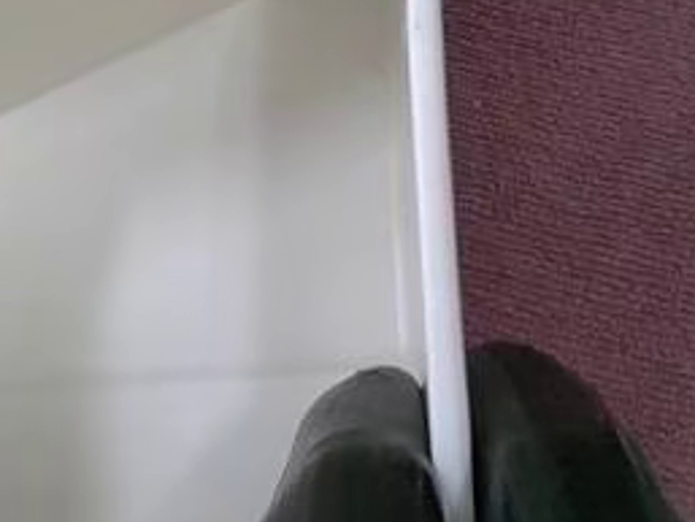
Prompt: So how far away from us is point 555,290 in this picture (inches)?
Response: 5.6 inches

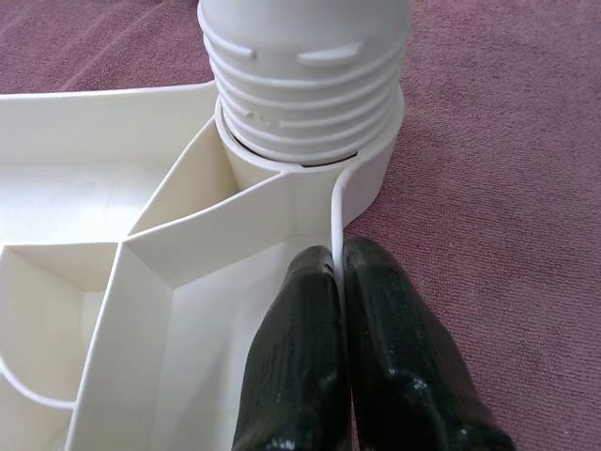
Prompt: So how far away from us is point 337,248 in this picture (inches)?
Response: 3.8 inches

